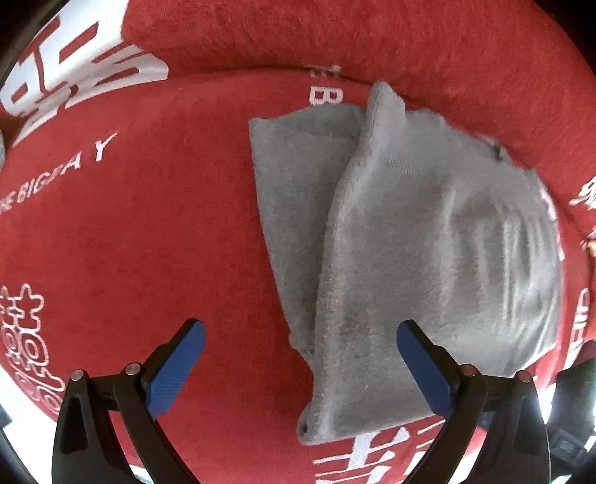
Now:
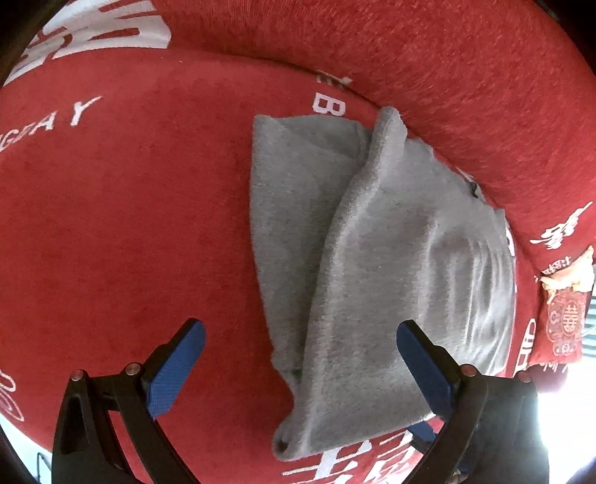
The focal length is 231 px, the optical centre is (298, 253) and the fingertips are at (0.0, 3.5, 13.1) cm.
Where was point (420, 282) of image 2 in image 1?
[441, 252]
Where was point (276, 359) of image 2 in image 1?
[292, 339]
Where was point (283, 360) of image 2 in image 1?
[297, 339]
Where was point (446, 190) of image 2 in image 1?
[463, 156]
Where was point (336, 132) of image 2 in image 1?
[332, 118]
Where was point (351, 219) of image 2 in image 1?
[350, 196]
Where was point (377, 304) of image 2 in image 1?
[393, 278]
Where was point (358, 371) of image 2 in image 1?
[380, 350]
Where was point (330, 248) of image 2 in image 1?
[331, 226]
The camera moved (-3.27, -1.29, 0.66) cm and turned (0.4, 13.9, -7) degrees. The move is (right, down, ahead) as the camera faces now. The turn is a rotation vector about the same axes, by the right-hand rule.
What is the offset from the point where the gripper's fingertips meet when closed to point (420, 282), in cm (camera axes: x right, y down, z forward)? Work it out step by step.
Same point in image 1: (441, 252)
Lens distortion: too large to triangulate
Depth ≈ 18.6 cm
Right of the camera ≈ 11.1 cm
Down from the camera ≈ 2.6 cm
Offset = (right, down, depth) − fingertips = (11.1, 2.6, 18.6) − (0.0, 3.5, 13.1) = (11.1, -0.9, 5.5) cm
Between the fingers? no
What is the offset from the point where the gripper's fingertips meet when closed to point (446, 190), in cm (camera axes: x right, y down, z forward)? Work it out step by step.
Same point in image 1: (463, 156)
Lens distortion: too large to triangulate
Depth ≈ 23.5 cm
Right of the camera ≈ 18.3 cm
Down from the camera ≈ -7.8 cm
Offset = (right, down, depth) − fingertips = (18.3, -7.8, 23.5) − (0.0, 3.5, 13.1) = (18.3, -11.3, 10.4) cm
Between the fingers? no
